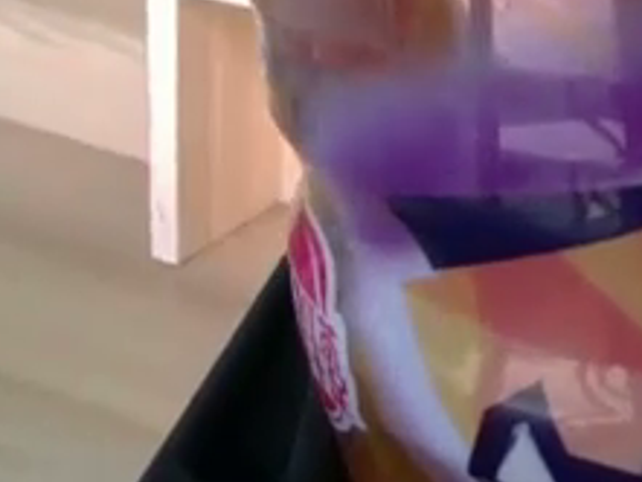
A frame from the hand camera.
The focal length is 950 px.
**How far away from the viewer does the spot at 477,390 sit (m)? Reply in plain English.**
The range from the camera to the spot at 477,390 is 0.067 meters.

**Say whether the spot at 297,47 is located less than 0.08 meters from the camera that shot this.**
Yes.

